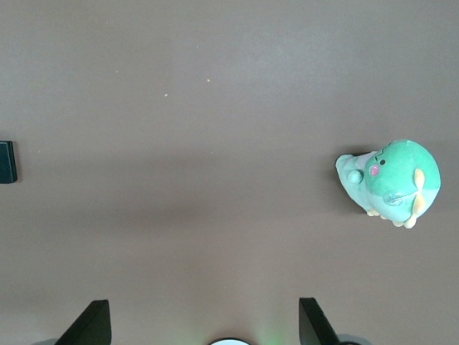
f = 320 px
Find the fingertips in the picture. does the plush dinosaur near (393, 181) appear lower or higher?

higher

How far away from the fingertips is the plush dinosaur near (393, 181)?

398 mm

